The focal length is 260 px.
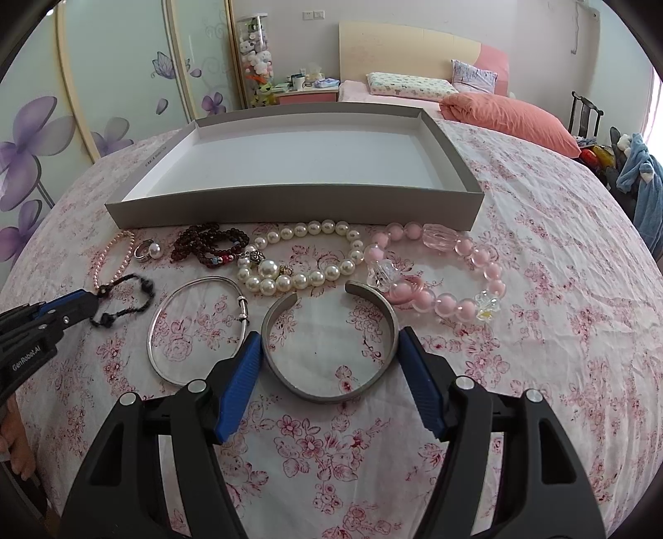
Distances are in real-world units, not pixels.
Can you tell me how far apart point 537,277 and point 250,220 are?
0.704 feet

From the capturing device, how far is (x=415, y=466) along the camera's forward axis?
0.083 meters

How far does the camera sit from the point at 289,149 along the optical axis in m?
0.257

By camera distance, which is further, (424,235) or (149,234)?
(149,234)

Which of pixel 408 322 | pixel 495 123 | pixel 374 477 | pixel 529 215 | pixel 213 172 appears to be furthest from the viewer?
pixel 495 123

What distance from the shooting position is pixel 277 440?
94mm

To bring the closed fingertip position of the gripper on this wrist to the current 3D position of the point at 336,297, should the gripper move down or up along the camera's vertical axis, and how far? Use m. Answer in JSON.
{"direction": "up", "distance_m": 0.021}

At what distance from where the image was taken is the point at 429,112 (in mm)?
1184

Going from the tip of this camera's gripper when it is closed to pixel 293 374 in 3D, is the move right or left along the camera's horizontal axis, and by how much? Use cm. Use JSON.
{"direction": "left", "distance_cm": 1.9}

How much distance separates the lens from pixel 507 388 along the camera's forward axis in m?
0.099

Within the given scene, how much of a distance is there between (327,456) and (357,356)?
5.1 cm

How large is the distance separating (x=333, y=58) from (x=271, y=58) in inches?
19.89

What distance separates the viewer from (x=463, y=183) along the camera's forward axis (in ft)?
0.565

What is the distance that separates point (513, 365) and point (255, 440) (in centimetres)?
13.7

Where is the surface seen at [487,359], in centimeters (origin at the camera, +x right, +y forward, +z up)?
(8.3, 11.1, -4.8)

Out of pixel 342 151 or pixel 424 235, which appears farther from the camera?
pixel 342 151

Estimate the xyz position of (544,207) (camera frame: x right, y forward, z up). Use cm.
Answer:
(22.5, 19.4, 6.5)

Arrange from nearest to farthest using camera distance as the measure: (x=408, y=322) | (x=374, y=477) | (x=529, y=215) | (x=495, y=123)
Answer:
(x=374, y=477) → (x=408, y=322) → (x=529, y=215) → (x=495, y=123)

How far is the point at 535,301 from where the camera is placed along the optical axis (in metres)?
0.129

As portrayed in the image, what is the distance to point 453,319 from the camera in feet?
0.419

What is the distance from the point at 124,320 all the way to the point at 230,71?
2254 mm

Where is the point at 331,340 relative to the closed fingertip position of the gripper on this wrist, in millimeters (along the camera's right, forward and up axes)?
(-1, -4, 1)

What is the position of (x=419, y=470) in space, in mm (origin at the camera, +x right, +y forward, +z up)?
(39, 81, -88)

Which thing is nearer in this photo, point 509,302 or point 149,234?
point 509,302

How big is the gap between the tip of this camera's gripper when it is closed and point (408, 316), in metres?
0.042

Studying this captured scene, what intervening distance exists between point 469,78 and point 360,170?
2.119 metres

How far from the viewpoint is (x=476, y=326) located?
0.123 meters
